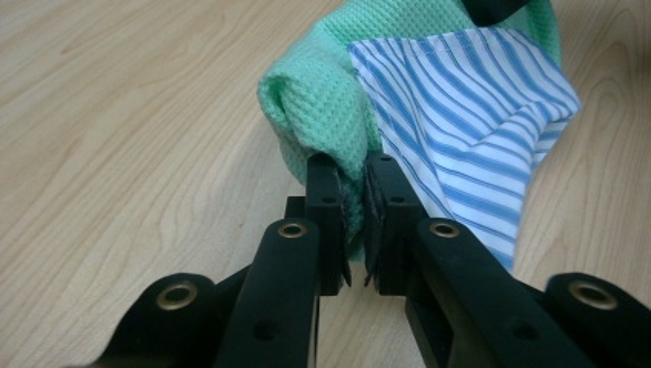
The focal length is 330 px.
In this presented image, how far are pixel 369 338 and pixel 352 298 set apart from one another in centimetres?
1.7

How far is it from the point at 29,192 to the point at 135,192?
0.172ft

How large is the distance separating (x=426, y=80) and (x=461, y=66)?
1.6 centimetres

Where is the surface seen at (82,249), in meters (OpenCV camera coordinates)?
(-0.110, 0.029, 0.149)

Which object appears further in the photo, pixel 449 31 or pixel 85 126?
pixel 85 126

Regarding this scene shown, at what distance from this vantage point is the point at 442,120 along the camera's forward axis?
14.4cm

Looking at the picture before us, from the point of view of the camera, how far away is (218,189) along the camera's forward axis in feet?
0.54

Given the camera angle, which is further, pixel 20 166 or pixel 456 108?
pixel 20 166

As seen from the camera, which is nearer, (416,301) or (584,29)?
(416,301)

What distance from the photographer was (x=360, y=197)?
10.6cm

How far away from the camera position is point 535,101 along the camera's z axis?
153 millimetres

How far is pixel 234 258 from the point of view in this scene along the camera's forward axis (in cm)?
14.7

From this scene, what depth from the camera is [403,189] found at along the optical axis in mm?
85

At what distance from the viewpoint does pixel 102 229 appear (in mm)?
154

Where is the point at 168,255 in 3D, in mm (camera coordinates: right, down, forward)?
(-70, 32, 148)

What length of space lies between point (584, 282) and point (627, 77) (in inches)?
8.38

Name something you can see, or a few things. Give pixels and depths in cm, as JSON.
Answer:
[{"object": "striped panel", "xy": [467, 108], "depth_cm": 14.5}, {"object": "green fabric", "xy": [326, 108], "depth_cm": 9.7}]

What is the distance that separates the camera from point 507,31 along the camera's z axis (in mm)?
149
